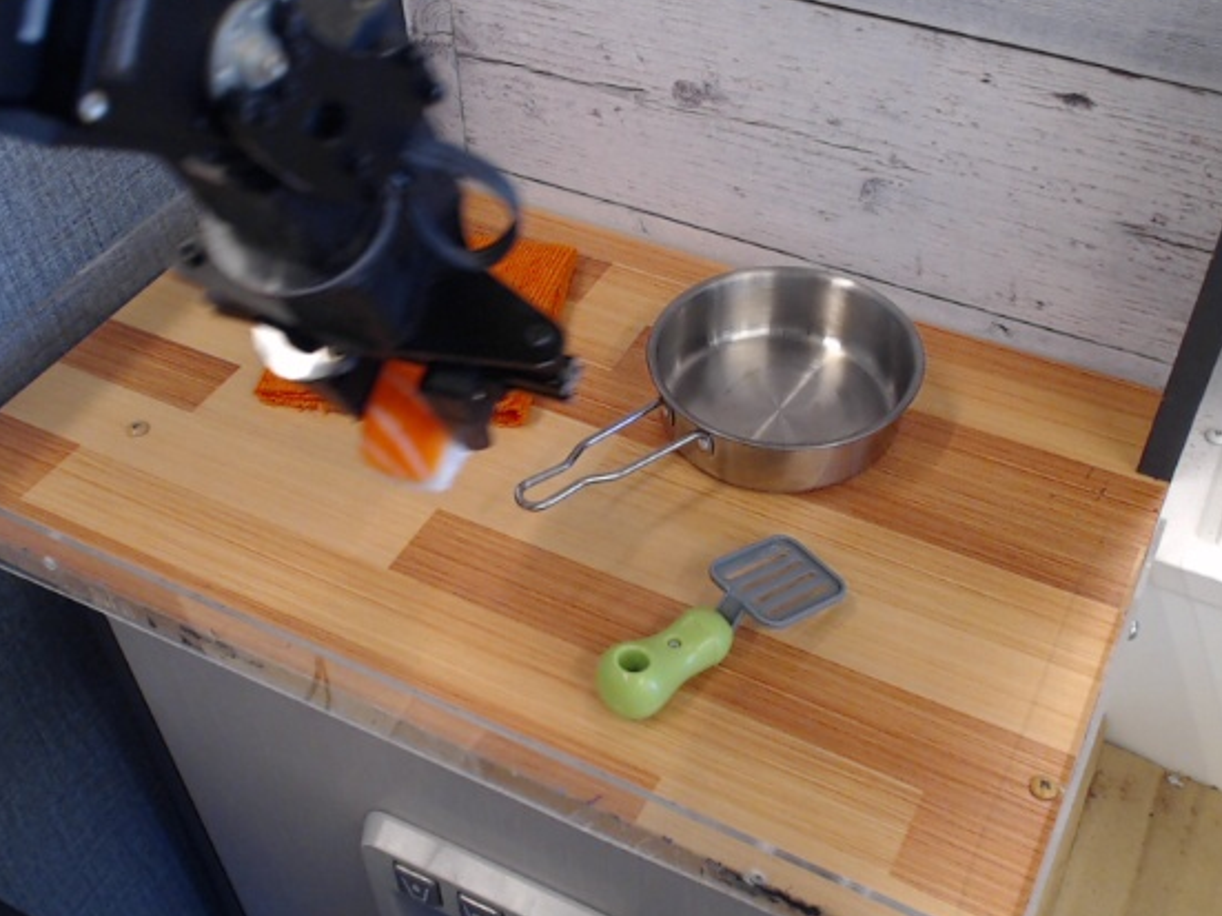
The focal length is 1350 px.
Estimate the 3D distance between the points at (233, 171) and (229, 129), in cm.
2.4
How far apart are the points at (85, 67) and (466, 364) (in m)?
0.15
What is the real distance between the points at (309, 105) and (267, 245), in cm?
5.2
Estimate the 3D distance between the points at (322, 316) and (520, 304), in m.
0.04
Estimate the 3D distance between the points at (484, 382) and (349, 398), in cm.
5.4
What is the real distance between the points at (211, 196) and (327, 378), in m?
0.10
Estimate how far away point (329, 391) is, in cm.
35.8
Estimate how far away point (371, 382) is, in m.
0.38
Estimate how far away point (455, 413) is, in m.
0.34
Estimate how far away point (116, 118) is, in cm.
19.5
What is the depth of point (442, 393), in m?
0.33
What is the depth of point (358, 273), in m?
0.28
